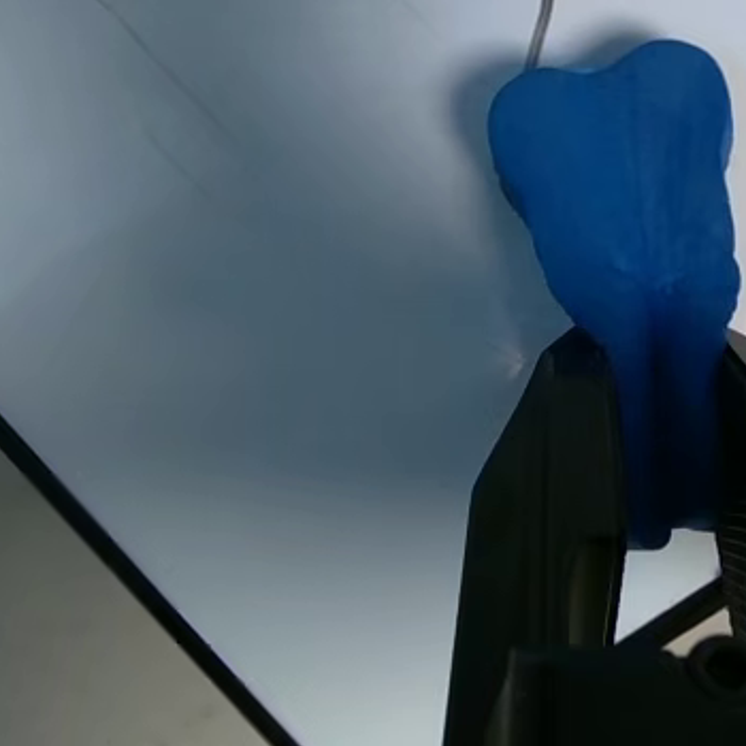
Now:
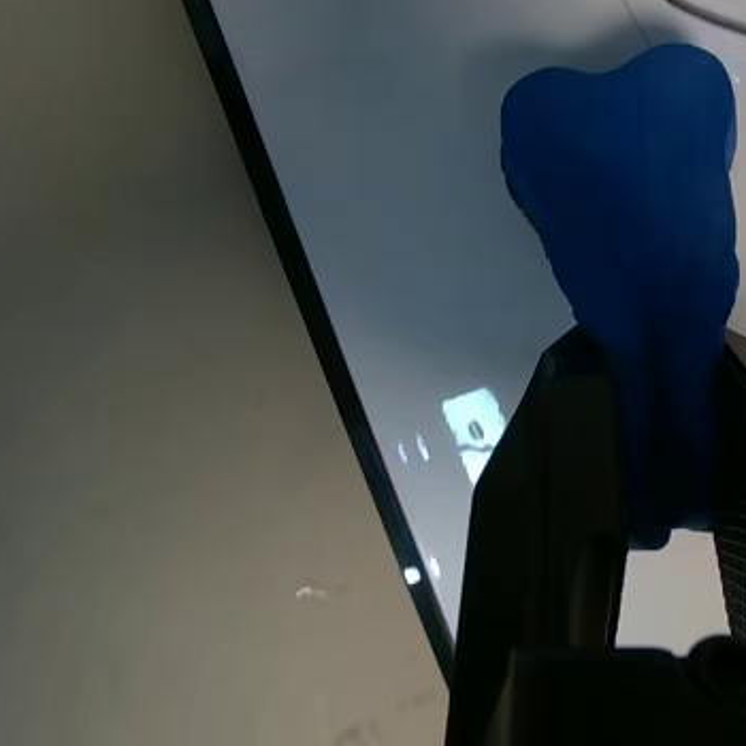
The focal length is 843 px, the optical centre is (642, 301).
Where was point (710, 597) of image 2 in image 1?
hidden
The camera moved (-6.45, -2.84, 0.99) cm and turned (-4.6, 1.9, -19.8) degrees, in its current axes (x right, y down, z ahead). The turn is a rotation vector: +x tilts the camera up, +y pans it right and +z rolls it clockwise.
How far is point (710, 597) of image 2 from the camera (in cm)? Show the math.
Same point in image 1: hidden, so can't triangulate
Estimated depth ≈ 16.2 cm
